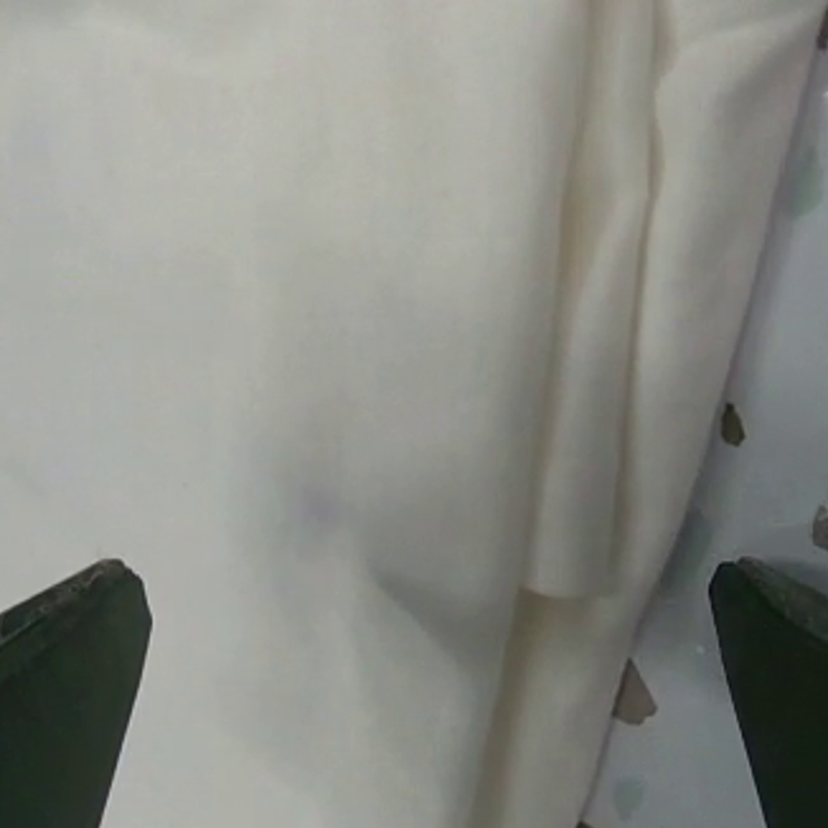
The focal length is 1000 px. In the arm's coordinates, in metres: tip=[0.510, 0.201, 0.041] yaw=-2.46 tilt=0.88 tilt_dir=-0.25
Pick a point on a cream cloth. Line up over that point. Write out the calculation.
Cream cloth: at (255, 214)
Where the gripper would land: (463, 561)
Gap right in the picture ≈ -0.041 m
Gap up in the picture ≈ 0.054 m
Picture right, in the arm's axes = (cos(yaw), sin(yaw)) = (cos(-2.46), sin(-2.46)) = (-0.777, -0.630)
Picture up, in the arm's axes = (-sin(yaw), cos(yaw)) = (0.630, -0.777)
Move = gap right * picture right + gap up * picture up = -0.041 * (-0.777, -0.630) + 0.054 * (0.630, -0.777) = (0.066, -0.016) m
New position = tip + move = (0.510, 0.201) + (0.066, -0.016) = (0.576, 0.185) m
Distance to move = sqrt(0.066^2 + (-0.016)^2) = 0.068 m
Already lined up (within 0.02 m)? 0.068 >= 0.02, so no
